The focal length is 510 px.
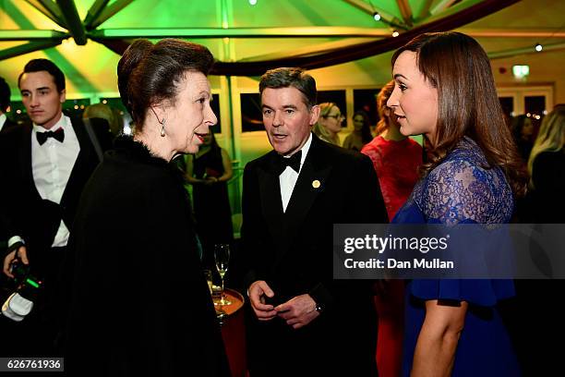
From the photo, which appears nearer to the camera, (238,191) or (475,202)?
(475,202)

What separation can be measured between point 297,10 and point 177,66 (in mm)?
7525

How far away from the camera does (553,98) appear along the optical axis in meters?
9.16

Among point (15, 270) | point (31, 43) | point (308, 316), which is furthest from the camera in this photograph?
point (31, 43)

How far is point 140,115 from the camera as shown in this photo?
4.88 ft

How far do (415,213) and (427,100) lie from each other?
1.13ft

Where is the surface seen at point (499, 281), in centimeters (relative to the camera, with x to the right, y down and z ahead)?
(65, 28, 151)

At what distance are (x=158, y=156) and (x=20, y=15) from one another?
7467 millimetres

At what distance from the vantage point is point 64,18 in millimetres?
5312

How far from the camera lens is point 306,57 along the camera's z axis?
6.85 meters

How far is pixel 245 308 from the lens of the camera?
97.5 inches

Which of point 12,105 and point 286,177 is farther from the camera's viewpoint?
point 12,105

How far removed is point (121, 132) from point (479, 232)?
106 centimetres

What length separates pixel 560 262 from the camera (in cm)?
448

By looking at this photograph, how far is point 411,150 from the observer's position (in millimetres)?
3455

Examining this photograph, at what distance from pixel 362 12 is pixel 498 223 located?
7.83 meters

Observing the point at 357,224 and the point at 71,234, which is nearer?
the point at 71,234

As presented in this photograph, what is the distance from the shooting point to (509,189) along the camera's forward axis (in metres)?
1.47

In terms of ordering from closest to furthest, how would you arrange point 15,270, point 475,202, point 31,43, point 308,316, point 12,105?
point 475,202 → point 308,316 → point 15,270 → point 31,43 → point 12,105

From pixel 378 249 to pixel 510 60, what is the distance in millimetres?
8058

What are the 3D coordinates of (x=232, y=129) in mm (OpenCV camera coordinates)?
(-833, -971, 8375)

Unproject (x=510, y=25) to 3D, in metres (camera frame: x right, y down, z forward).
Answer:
(3.97, -2.84, 8.83)

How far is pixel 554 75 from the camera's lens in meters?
9.09
